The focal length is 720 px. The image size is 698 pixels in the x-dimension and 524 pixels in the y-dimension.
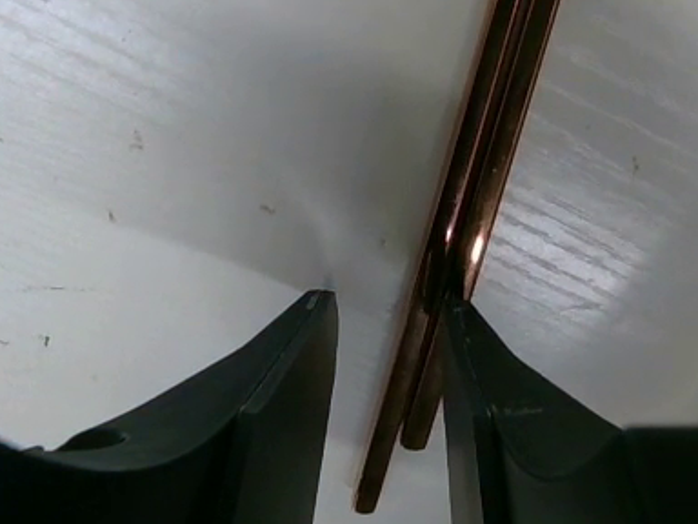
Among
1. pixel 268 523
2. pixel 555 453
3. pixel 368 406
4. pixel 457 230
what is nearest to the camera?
pixel 555 453

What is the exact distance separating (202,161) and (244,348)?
4.3 centimetres

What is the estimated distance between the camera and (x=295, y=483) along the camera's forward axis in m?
0.114

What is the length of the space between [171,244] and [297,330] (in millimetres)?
41

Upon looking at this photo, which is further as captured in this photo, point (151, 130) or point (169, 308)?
point (169, 308)

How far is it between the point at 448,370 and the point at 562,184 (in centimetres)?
4.3

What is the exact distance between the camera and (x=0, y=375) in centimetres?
17.2

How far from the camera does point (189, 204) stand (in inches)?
5.66

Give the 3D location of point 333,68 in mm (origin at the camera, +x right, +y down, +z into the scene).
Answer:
(-3, -35, 127)

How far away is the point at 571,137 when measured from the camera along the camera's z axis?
133 mm

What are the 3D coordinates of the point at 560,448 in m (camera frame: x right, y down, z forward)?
(0.021, 0.019, 0.071)

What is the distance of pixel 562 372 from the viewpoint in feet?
0.552

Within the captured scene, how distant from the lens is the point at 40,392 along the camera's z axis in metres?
0.175

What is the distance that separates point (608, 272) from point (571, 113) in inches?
1.54

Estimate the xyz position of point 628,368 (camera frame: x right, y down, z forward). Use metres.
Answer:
(0.067, 0.025, 0.167)

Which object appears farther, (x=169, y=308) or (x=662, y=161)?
(x=169, y=308)

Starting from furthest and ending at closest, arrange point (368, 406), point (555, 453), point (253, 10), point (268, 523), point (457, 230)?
1. point (368, 406)
2. point (457, 230)
3. point (253, 10)
4. point (268, 523)
5. point (555, 453)

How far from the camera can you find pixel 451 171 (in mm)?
136

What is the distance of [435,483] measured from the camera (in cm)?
19.2

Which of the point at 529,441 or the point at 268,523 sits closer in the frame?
the point at 529,441

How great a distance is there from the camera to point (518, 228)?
145 mm

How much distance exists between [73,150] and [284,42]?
46 mm

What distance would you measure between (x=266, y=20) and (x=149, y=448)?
7.8 centimetres
